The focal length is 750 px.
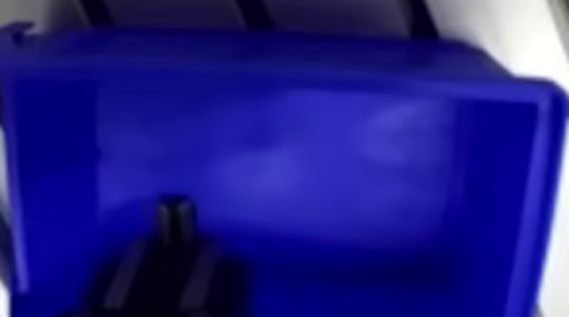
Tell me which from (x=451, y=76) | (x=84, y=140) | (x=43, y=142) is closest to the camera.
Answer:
(x=451, y=76)

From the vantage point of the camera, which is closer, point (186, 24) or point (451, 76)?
point (451, 76)

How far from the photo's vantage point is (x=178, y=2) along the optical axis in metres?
0.251

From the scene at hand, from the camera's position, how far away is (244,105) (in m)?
0.258

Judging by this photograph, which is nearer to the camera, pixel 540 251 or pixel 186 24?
pixel 540 251

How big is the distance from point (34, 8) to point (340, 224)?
13.6 centimetres

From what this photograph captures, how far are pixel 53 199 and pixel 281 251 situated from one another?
0.085 meters

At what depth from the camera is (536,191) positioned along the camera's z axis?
190mm

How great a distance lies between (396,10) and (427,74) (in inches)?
2.71

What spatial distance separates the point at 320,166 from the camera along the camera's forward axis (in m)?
0.264

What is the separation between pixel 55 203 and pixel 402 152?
0.401 ft

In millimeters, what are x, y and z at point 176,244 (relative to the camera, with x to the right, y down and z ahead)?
(-25, 20, 174)

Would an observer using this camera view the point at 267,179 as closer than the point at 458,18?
No

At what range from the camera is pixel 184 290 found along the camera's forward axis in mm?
148

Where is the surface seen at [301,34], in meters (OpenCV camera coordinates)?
(0.005, -0.042, 0.249)

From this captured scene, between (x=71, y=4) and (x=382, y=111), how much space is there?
116 millimetres

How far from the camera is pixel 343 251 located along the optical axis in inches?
10.74

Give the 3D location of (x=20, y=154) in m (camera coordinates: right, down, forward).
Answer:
(-0.085, -0.002, 0.229)

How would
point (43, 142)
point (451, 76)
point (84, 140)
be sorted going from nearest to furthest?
1. point (451, 76)
2. point (43, 142)
3. point (84, 140)

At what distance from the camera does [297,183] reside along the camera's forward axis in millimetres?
266

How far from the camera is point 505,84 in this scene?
0.590 ft

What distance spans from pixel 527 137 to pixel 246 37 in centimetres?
9.4

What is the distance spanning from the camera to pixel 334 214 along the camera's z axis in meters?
0.269
